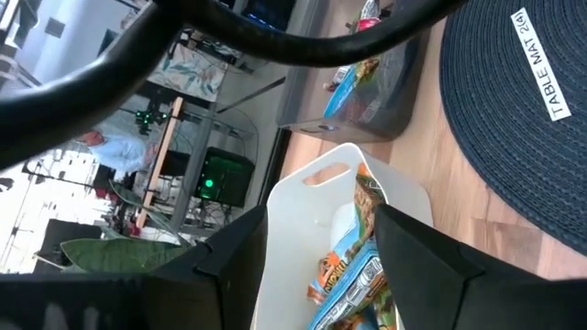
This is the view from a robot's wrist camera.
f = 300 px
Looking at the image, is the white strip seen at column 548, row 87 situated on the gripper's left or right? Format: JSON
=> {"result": "right"}
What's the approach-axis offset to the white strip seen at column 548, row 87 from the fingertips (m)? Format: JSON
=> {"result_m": 0.102}
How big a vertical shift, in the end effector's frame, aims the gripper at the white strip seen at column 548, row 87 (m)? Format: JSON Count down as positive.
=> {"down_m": -0.040}
